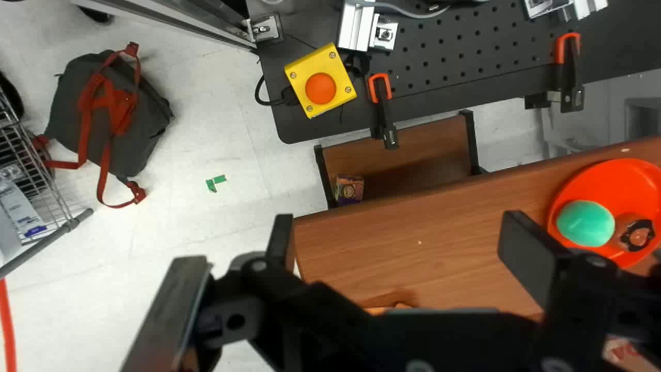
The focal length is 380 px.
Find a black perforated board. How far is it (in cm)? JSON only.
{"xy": [454, 46], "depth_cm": 52.4}
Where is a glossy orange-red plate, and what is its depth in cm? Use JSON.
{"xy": [616, 178], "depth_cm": 55.6}
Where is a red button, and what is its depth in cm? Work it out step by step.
Location: (319, 80)
Endpoints: (305, 88), (336, 88)
Span in the image = 336 - 305 = 31 px
Physical span ≈ 4.3 cm
Distance = focal length · physical span / span in the image = 380 · 4.3 / 31 = 52.7 cm
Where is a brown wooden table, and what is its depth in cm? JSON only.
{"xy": [413, 232], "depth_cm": 57.1}
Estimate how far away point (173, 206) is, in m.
1.275
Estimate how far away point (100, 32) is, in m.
1.122
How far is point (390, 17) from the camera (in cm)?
51.0
